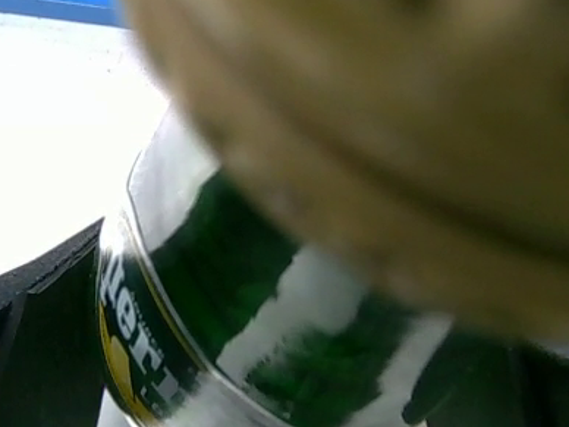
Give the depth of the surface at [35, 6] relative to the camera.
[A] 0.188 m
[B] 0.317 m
[A]
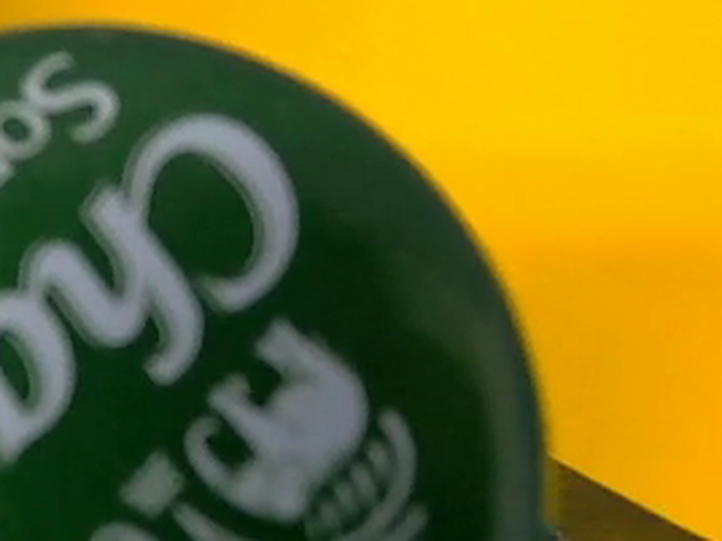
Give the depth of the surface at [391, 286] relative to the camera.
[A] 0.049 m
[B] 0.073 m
[B]
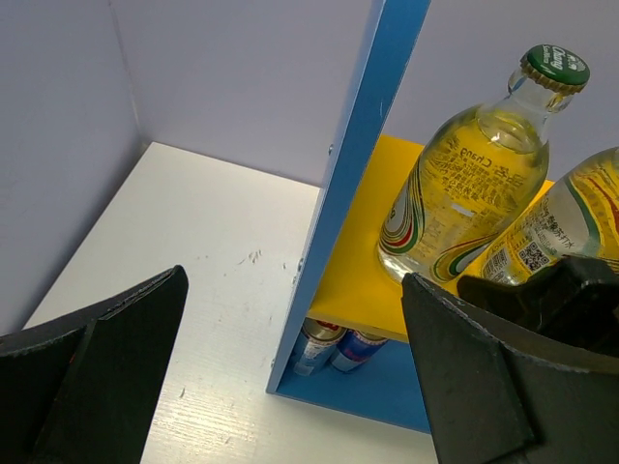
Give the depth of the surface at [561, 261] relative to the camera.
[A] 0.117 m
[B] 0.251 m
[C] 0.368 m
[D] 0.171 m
[D]
